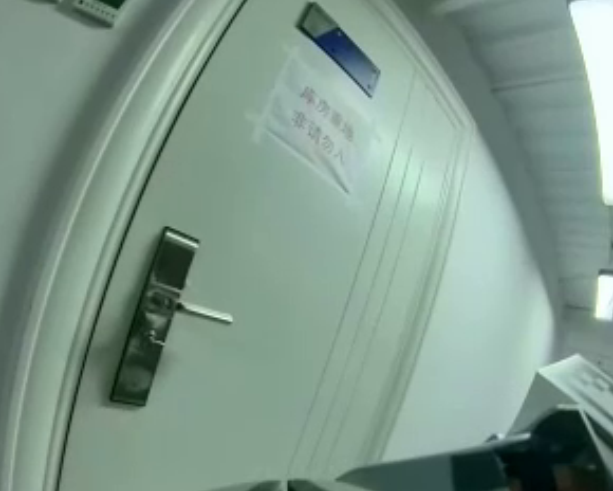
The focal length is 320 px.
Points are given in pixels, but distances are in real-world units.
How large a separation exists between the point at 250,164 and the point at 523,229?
2020 mm

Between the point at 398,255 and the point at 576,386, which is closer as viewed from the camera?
the point at 576,386

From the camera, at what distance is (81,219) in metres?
0.451

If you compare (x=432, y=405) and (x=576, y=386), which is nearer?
(x=576, y=386)

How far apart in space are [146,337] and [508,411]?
9.218ft

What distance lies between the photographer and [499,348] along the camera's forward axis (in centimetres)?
179.6

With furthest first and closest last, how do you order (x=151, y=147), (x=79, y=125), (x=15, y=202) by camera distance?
(x=151, y=147), (x=79, y=125), (x=15, y=202)

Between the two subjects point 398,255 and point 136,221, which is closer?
point 136,221

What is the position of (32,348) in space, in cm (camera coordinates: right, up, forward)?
(-42.8, -13.7, 37.9)

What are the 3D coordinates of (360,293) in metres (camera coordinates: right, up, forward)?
(0.154, -0.131, 0.896)

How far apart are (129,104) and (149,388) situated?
0.509 metres

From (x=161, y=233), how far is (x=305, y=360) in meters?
0.462

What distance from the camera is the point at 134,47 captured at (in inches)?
20.57

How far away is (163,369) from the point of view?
0.537 m

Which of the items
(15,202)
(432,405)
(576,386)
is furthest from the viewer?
(432,405)

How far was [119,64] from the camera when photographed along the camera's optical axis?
506mm

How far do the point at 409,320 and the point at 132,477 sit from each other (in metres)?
0.945

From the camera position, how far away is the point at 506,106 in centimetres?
173.0

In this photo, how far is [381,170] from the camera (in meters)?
0.954

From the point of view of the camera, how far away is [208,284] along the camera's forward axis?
60.7 cm

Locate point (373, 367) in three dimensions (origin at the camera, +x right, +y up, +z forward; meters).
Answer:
(0.216, -0.374, 0.943)

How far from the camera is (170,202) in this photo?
0.565 m

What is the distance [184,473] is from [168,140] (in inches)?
26.94
